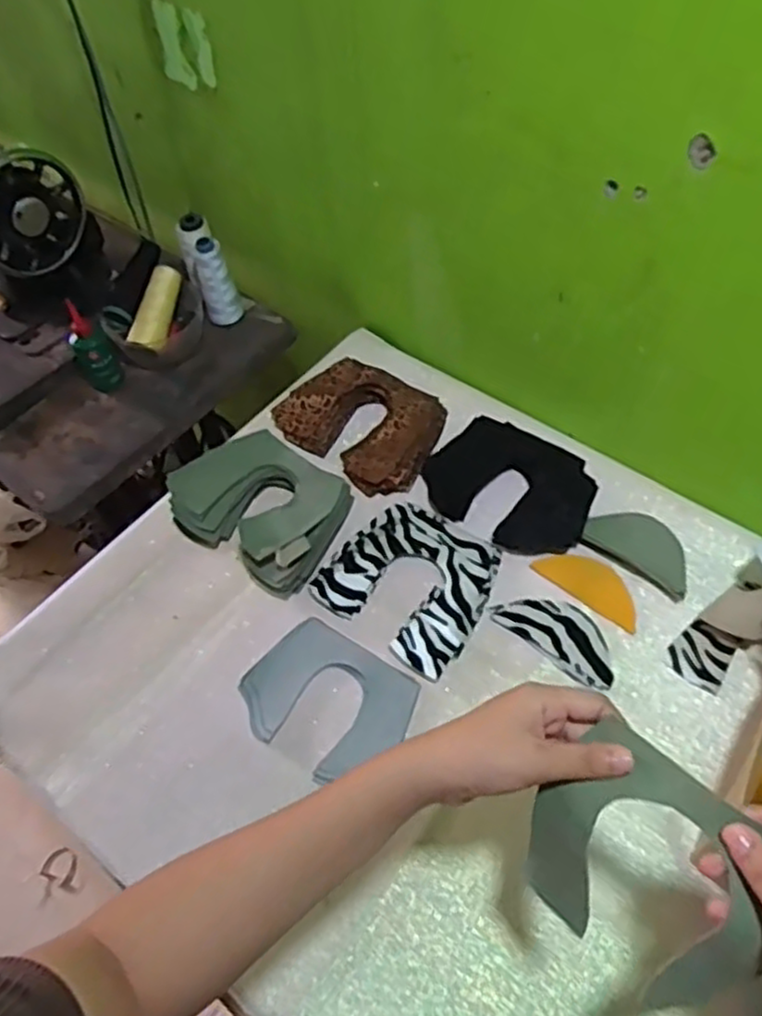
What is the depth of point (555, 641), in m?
0.67
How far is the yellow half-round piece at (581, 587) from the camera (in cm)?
70.4
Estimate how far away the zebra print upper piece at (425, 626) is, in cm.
71.5
